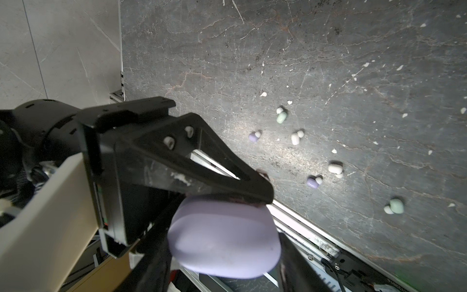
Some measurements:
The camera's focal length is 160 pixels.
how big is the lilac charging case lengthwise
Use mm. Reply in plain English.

The length of the lilac charging case is about 58 mm.

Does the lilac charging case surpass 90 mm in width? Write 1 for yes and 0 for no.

0

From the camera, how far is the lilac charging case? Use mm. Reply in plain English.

The distance between the lens and the lilac charging case is 81 mm.

